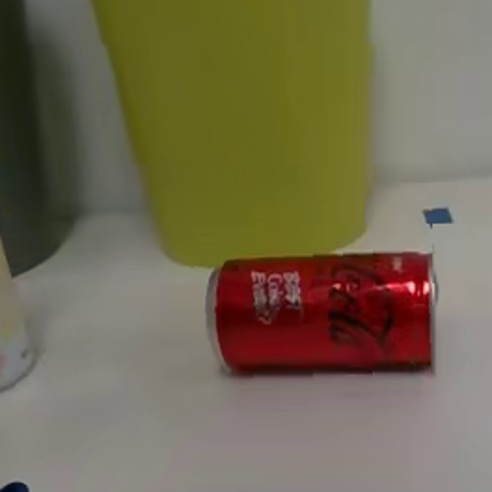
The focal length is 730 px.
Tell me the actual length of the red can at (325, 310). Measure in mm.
102 millimetres

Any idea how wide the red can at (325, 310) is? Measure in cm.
5.5 centimetres

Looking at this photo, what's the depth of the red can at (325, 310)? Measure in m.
0.327 metres

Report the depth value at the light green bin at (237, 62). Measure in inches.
17.1 inches

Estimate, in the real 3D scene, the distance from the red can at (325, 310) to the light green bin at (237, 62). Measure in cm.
18.5 centimetres

